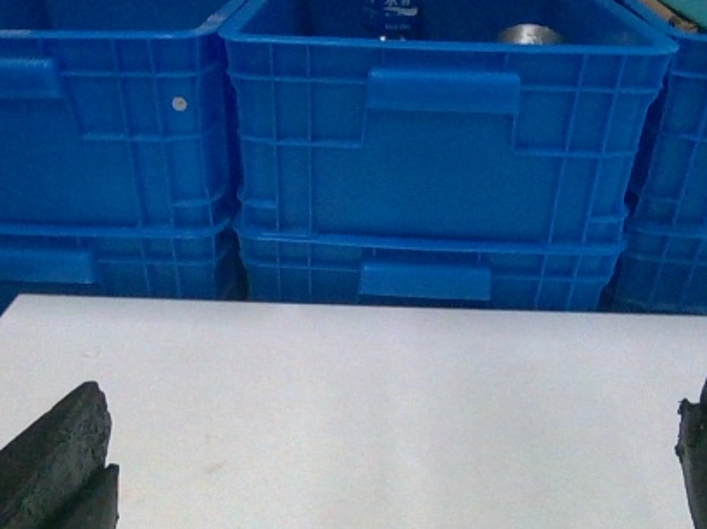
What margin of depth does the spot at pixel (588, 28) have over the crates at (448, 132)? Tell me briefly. Estimated 0.139 metres.
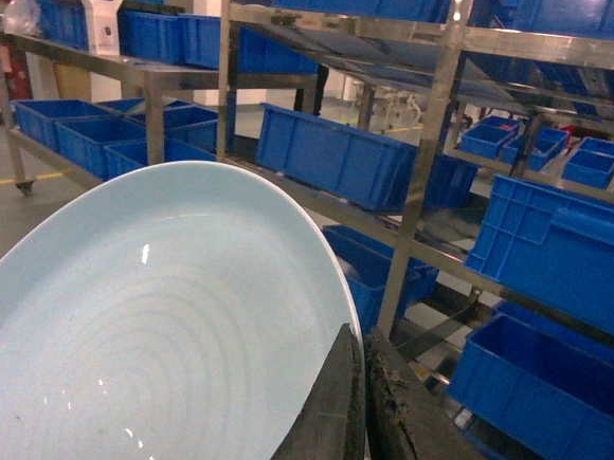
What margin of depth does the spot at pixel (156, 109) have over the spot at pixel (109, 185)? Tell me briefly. Estimated 1.234 metres.
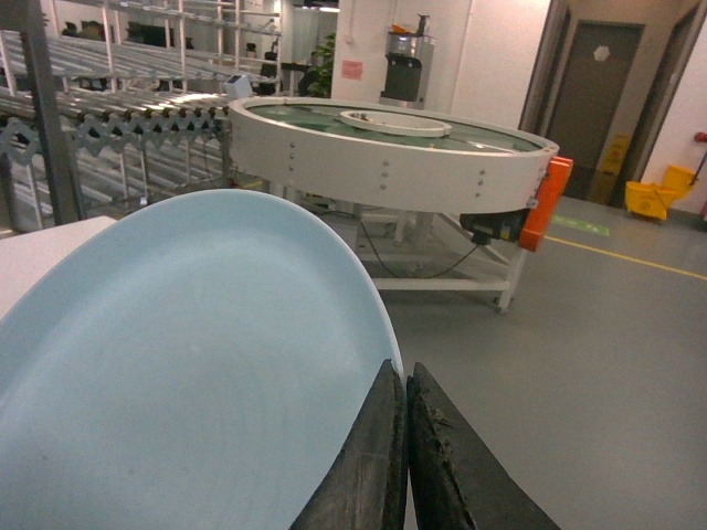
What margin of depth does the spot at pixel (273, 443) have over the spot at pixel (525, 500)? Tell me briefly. Estimated 0.066 metres.
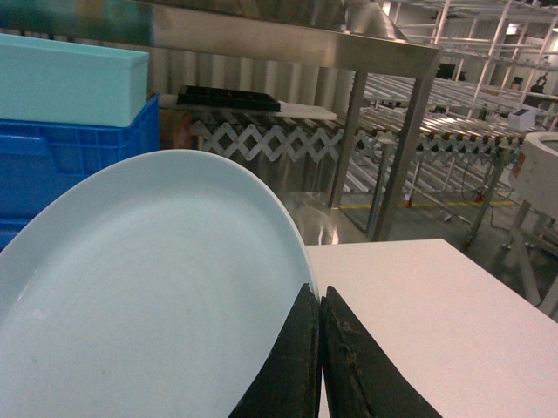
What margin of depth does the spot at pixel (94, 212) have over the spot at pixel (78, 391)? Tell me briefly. Estimated 0.039 metres.
